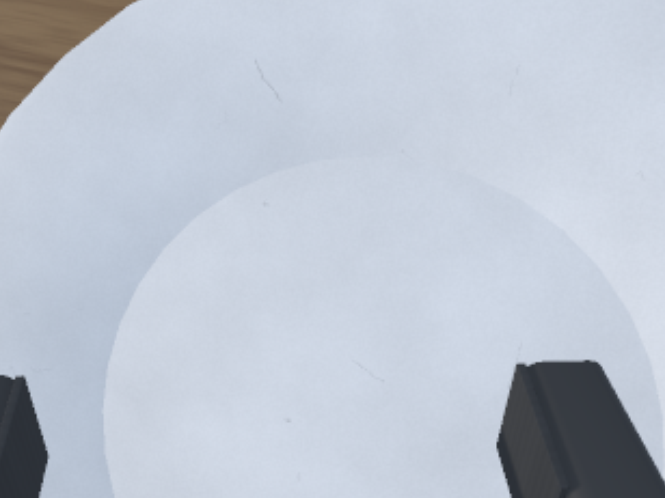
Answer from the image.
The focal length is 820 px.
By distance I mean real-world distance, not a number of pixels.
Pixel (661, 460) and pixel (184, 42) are 15.4 cm apart.
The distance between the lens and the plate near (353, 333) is 21.1 cm.
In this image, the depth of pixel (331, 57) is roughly 20.4 cm.
